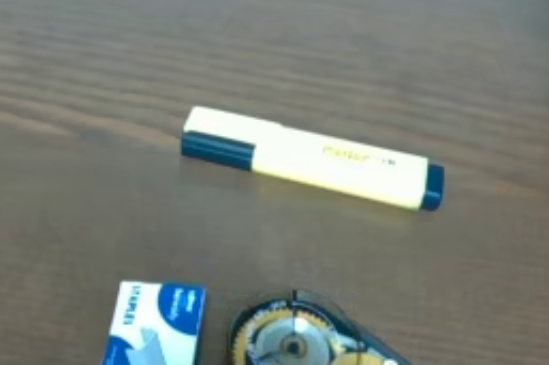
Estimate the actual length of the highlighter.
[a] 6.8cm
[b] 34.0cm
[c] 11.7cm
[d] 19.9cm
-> c
